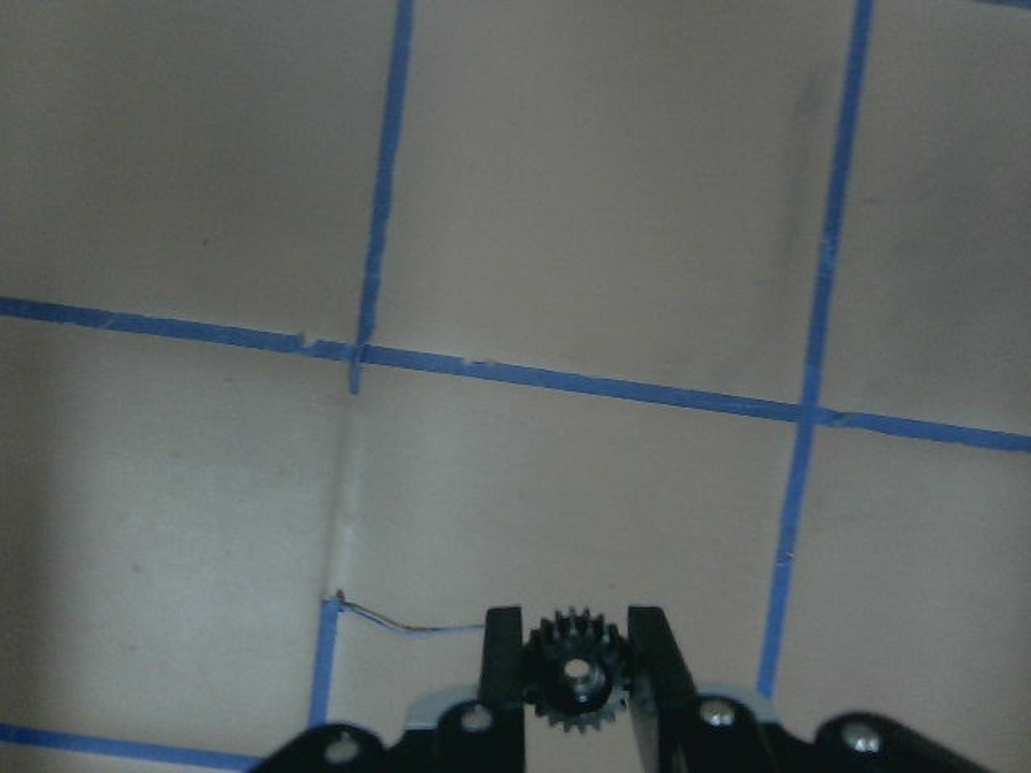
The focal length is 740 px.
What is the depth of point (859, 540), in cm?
41.6
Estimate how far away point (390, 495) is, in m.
0.41
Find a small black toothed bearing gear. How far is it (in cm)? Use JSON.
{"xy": [574, 656], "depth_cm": 14.5}
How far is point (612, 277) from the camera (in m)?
0.41
